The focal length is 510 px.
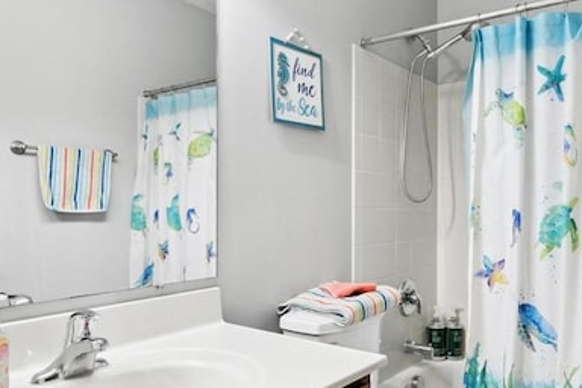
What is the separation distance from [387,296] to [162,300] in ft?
2.22

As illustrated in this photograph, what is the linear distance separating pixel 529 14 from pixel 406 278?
126 cm

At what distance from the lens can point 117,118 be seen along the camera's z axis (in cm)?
116

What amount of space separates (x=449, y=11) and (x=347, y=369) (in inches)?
84.6

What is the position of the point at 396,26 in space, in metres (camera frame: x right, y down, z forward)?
(0.46, -0.73, 2.20)

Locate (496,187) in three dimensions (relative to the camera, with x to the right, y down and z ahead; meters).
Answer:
(0.74, -0.02, 1.77)

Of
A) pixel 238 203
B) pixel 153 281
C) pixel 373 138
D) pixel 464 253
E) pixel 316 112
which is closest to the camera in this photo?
pixel 153 281

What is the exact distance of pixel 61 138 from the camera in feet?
3.49

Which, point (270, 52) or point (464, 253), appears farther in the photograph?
point (464, 253)

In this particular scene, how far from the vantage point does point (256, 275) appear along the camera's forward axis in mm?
1496

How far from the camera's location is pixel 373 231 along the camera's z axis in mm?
1998

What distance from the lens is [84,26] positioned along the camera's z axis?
3.66 feet

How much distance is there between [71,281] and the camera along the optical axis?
1077 mm

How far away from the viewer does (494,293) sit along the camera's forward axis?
1758 mm

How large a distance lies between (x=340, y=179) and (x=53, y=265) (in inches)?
41.1

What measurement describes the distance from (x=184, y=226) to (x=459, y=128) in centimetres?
162

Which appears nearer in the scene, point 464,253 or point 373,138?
point 373,138

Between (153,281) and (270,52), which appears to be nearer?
(153,281)

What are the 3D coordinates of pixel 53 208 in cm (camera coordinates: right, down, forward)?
(-48, 3, 106)

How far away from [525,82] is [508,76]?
0.07 metres

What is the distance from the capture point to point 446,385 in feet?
7.13

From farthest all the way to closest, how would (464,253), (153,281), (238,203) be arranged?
(464,253), (238,203), (153,281)

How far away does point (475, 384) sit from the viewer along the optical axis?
5.93ft
